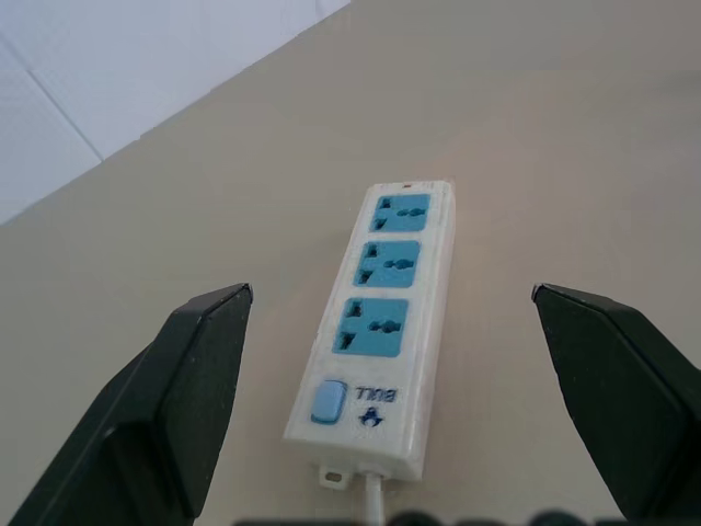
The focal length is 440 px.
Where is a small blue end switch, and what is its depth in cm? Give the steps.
Position in the image: (330, 397)
Opposite edges: (323, 423), (334, 380)
Span in pixels = √((334 - 323)² + (423 - 380)²) = 44 px
True span ≈ 1.8 cm
Distance from the camera = focal length × true span / span in pixels = 440 × 1.8 / 44 = 18.0 cm
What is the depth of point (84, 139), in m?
0.47
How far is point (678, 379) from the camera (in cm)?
6.3
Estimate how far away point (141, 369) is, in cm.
6.5
